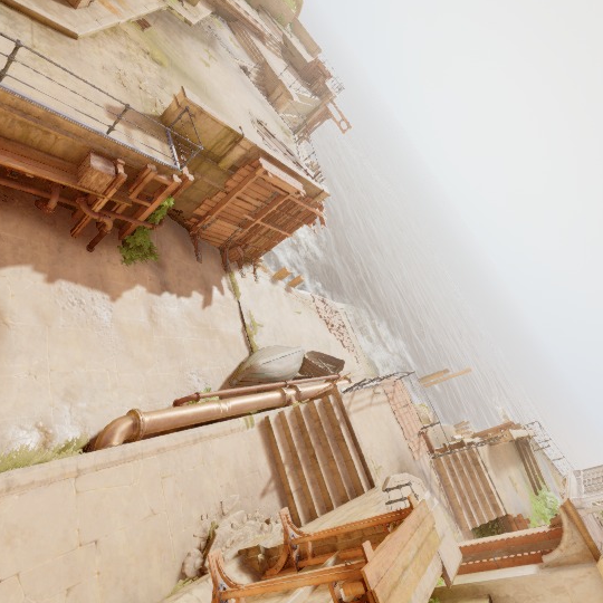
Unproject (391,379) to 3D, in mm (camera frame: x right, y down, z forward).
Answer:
(3921, 3335, 15831)

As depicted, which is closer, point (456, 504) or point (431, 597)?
point (431, 597)

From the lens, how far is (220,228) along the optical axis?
15141 millimetres

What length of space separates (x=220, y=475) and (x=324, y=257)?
96.7 ft

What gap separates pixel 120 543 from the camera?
257 inches

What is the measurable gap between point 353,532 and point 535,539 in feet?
21.6

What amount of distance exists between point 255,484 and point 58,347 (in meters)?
5.82

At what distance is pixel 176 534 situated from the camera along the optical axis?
7338 mm

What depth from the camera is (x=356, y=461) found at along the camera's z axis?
11.1 meters

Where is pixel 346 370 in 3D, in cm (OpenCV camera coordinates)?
(312, 466, 2500)

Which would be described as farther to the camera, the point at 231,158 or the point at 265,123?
the point at 265,123

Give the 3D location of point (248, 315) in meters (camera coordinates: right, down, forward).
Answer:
(-2.37, 0.58, 16.02)

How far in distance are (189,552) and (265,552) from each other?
4.90ft

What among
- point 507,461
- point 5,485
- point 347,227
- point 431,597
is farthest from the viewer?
point 347,227

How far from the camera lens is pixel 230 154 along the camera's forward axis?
1222 cm

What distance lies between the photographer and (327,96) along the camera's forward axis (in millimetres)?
33001

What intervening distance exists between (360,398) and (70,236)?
10358mm

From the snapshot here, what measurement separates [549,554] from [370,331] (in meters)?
26.7

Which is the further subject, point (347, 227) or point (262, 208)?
point (347, 227)

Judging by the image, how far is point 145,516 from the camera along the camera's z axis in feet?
23.1

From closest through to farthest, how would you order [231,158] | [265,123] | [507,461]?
1. [231,158]
2. [265,123]
3. [507,461]

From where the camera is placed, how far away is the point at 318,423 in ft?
36.9

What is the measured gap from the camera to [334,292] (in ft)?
113
